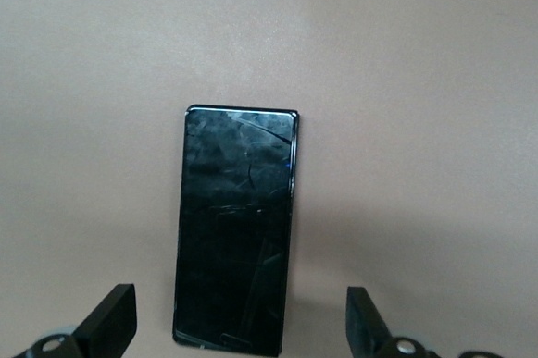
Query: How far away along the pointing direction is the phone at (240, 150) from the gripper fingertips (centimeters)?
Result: Looks like 7.1 centimeters.
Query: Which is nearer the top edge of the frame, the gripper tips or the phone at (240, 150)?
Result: The phone at (240, 150) is closer to the top edge than the gripper tips.
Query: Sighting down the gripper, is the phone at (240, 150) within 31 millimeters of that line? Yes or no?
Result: no
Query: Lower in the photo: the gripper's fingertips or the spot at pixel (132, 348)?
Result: In the photo, the spot at pixel (132, 348) appears lower than the gripper's fingertips.
